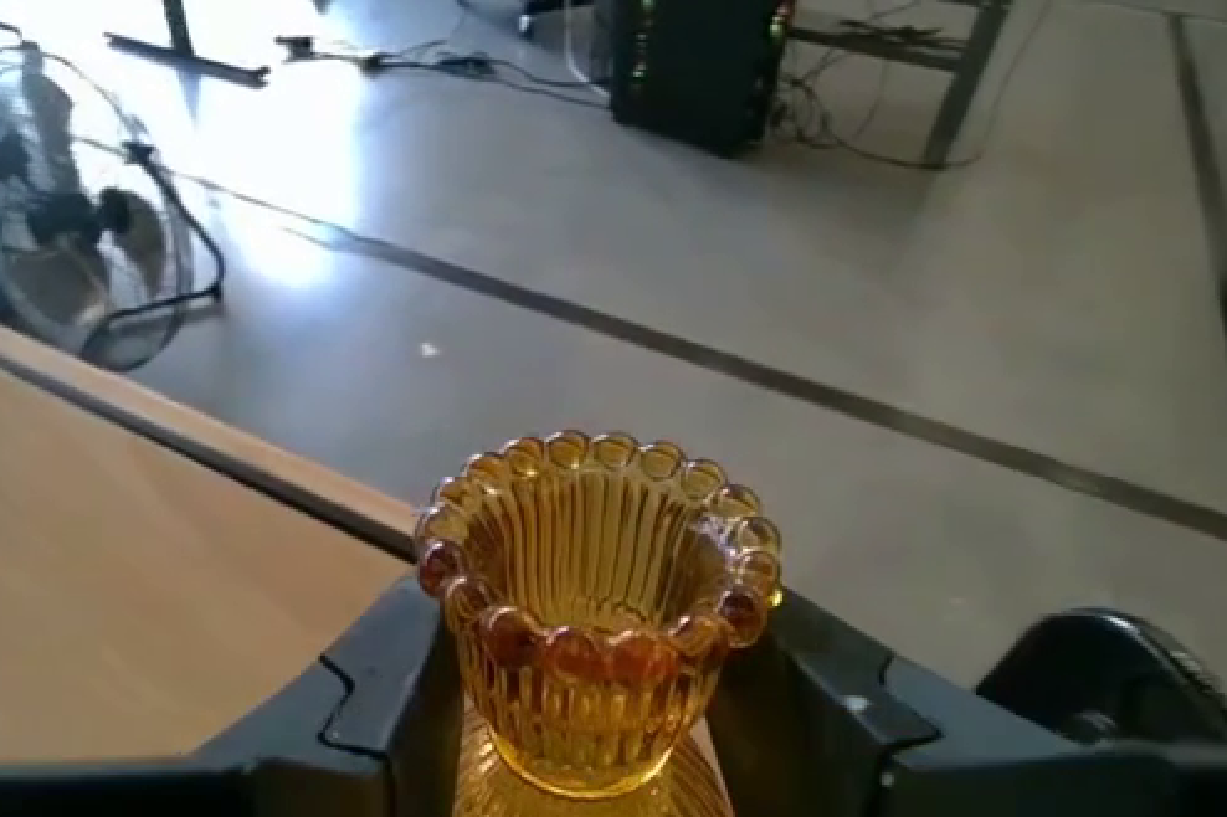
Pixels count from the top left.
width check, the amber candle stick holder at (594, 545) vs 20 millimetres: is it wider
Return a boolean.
True
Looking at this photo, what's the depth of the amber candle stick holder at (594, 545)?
About 107 millimetres.
